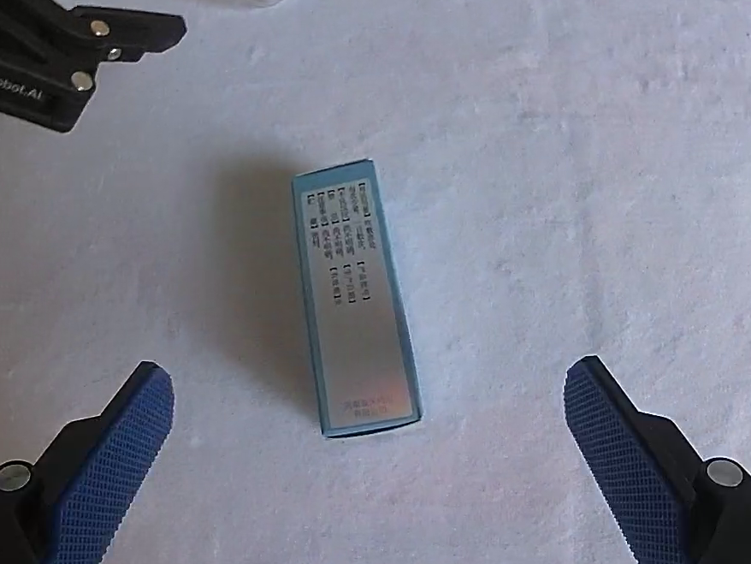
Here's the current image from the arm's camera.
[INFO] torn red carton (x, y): No torn red carton visible.
